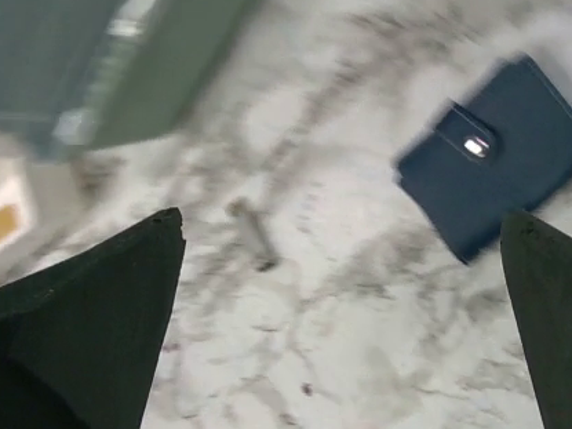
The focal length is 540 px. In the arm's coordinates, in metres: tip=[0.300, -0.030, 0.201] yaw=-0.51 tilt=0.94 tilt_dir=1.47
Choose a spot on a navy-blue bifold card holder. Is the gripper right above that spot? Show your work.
Navy-blue bifold card holder: at (505, 148)
Spot straight below the gripper: (507, 171)
Gap right in the image ~ -0.001 m
Gap up in the image ~ 0.013 m
Image right, in the arm's axes = (cos(yaw), sin(yaw)) = (cos(-0.51), sin(-0.51)) = (0.873, -0.488)
Image up, in the arm's axes = (-sin(yaw), cos(yaw)) = (0.488, 0.873)
Move = gap right * image right + gap up * image up = -0.001 * (0.873, -0.488) + 0.013 * (0.488, 0.873) = (0.005, 0.012) m
New position = tip + move = (0.300, -0.030) + (0.005, 0.012) = (0.305, -0.018) m
Length of the move = sqrt(0.005**2 + 0.012**2) = 0.013 m
Lined up (within 0.02 m)? 0.013 < 0.02, so yes
